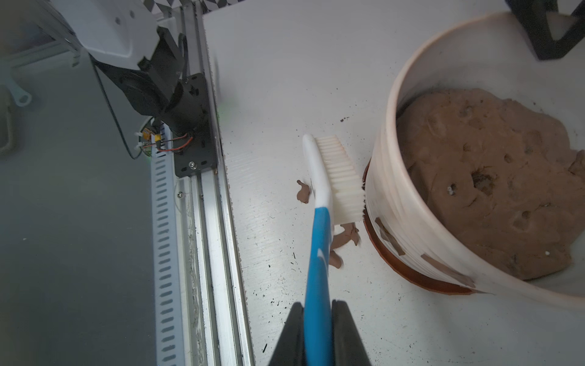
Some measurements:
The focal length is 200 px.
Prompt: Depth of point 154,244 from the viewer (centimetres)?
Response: Roughly 31.6 cm.

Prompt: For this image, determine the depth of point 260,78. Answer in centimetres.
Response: Roughly 38.4 cm.

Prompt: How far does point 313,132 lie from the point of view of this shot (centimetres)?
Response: Roughly 34.0 cm.

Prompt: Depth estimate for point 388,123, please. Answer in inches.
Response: Roughly 5.7 in.

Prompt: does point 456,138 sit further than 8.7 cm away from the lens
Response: Yes.

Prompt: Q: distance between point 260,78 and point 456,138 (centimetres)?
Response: Roughly 33.1 cm.

